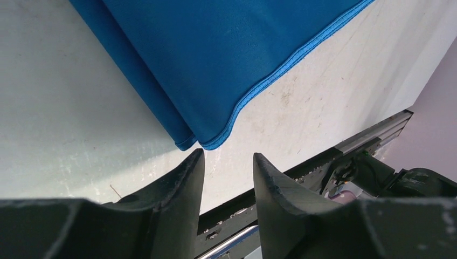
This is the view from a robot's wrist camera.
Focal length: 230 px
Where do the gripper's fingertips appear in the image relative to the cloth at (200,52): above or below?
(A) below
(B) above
(A) below
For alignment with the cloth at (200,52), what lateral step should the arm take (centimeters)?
1.4 centimeters to the left
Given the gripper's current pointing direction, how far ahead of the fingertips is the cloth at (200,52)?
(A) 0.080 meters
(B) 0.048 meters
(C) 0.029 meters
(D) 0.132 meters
(C) 0.029 meters
